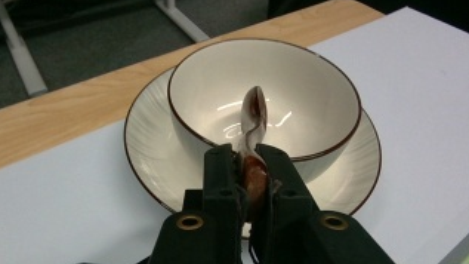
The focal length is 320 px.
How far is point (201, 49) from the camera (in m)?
0.21
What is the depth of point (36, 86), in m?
1.23
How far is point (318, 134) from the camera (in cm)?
21.7
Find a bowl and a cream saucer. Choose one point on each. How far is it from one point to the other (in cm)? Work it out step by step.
Bowl: at (309, 91), depth ≈ 22.3 cm
Cream saucer: at (167, 172), depth ≈ 22.1 cm
Offset across the image ≈ 11.3 cm
Depth offset = 22.3 - 22.1 = 0.2 cm
Distance = sqrt(offset across the image^2 + depth offset^2) = sqrt(11.3^2 + 0.2^2) = 11.3 cm
